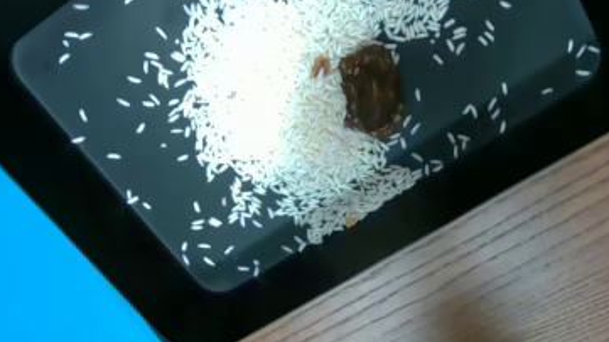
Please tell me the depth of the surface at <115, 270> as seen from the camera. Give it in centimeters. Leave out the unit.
28.4
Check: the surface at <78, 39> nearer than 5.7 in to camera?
no
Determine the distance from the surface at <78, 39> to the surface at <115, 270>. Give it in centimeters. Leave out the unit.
11.3
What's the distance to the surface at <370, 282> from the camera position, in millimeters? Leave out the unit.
313
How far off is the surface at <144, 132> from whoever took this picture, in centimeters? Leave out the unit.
28.9
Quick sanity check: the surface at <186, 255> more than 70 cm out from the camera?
no
